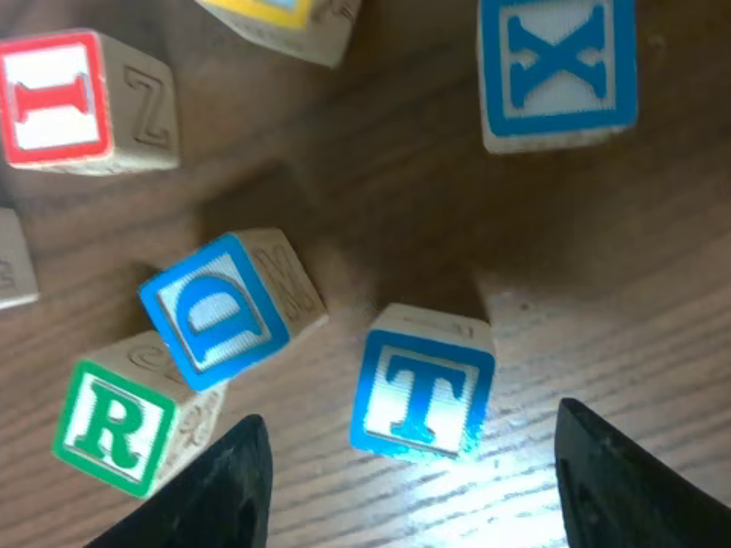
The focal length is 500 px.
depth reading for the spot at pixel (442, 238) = 14 centimetres
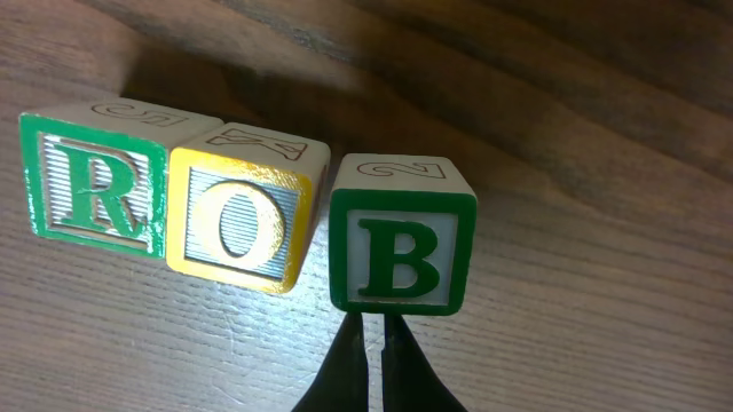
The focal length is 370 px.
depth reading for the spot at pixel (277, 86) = 10 centimetres
